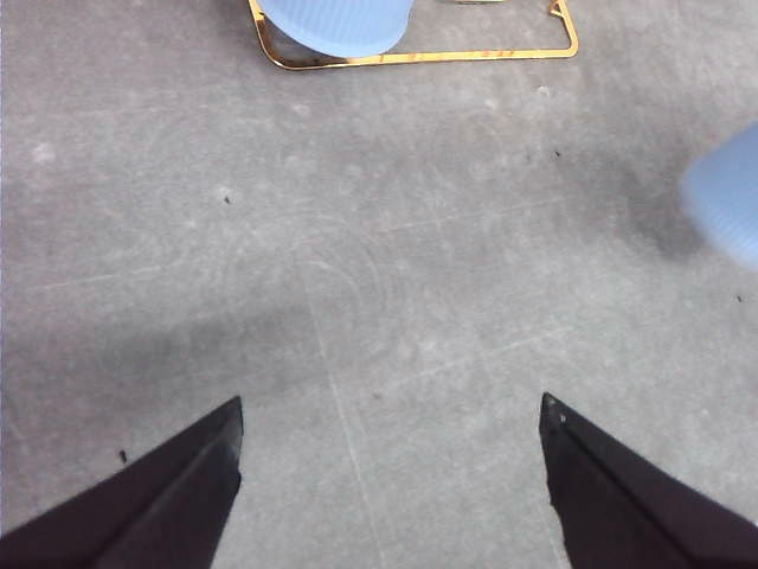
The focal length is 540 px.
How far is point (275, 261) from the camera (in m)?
0.269
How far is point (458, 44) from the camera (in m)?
0.356
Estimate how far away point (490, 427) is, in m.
0.286
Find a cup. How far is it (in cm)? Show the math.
Position in the image: (340, 29)
Opposite edges: (280, 29), (405, 29)
Size in pixels = 405 − 280 = 125 px
Actual size ≈ 6.3 cm
Depth = focal length × actual size ÷ size in pixels = 540 × 6.3 ÷ 125 = 27.2 cm
